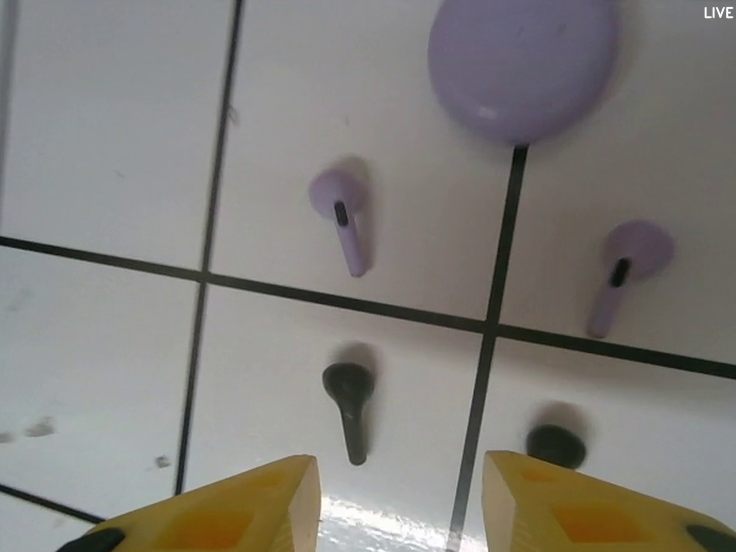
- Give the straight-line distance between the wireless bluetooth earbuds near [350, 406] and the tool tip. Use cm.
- about 5.7 cm
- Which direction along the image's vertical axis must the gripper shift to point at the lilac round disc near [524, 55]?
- up
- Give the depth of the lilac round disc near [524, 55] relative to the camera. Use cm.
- about 12.1 cm
